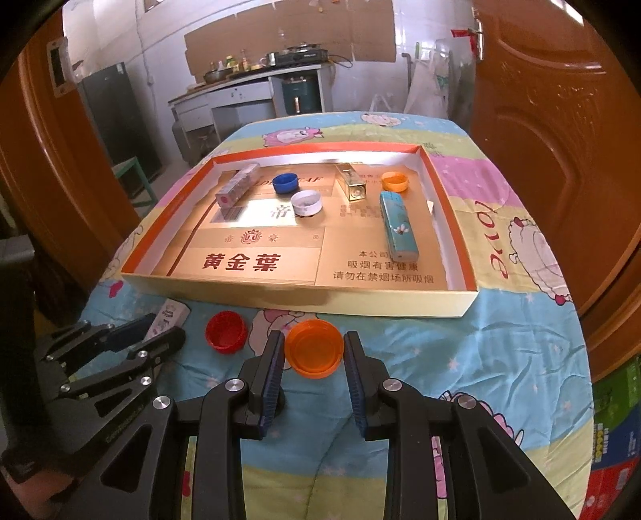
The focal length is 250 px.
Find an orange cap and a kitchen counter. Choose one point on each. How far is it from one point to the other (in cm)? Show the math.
Orange cap: at (315, 354), depth ~ 11.8 cm
Kitchen counter: at (248, 88), depth ~ 124.9 cm
Gap in the image plane ~ 133.8 cm
Depth gap = 124.9 - 11.8 = 113.1 cm
Total distance = sqrt(gap in the image plane**2 + depth gap**2) = sqrt(133.8**2 + 113.1**2) = 175.2 cm
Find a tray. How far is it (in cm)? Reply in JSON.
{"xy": [301, 298], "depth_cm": 16.0}
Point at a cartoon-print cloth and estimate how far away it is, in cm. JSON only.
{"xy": [501, 332], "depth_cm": 14.0}
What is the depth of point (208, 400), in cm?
6.5
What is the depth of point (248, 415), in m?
0.065
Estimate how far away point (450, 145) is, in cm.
34.4
